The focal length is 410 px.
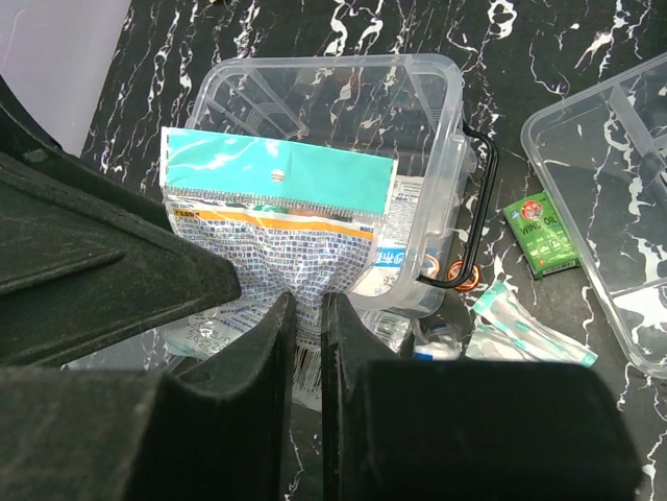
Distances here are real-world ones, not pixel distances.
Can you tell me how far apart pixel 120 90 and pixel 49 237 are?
592 mm

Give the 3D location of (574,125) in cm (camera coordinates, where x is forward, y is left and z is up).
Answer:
(32.5, -19.2, 10.3)

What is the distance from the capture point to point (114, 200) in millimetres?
150

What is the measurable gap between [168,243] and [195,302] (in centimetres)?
1.9

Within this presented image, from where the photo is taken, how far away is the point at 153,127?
0.546 meters

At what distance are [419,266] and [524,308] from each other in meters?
0.128

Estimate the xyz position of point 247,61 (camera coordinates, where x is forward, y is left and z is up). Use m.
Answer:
(0.321, 0.068, 0.152)

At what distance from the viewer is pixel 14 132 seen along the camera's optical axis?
138mm

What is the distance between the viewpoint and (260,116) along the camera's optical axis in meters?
0.390

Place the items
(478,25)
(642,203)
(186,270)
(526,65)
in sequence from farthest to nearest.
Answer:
1. (478,25)
2. (526,65)
3. (642,203)
4. (186,270)

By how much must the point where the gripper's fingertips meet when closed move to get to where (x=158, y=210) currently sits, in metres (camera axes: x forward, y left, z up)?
(0.006, 0.059, 0.033)

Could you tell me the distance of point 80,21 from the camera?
60.8 centimetres

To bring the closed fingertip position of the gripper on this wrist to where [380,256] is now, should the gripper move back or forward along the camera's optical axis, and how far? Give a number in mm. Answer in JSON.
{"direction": "forward", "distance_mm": 203}

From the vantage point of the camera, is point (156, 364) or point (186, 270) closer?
point (186, 270)

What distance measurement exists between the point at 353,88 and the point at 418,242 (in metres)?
0.143

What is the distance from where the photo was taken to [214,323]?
159 millimetres

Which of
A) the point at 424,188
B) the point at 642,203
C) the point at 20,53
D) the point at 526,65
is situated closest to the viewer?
the point at 424,188

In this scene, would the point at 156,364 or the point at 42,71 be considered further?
the point at 42,71

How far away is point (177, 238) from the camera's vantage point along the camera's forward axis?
0.403 ft

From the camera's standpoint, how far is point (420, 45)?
40.0cm

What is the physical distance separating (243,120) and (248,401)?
1.187 ft

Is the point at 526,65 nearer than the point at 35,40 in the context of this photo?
Yes

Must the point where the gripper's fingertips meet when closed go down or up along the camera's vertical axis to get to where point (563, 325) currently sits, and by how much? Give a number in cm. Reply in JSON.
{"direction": "down", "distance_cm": 3.5}

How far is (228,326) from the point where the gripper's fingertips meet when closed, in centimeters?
3.6

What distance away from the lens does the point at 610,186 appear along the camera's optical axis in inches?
12.02

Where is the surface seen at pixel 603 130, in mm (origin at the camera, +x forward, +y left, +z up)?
(315, -209, 96)

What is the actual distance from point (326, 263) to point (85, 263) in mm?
72
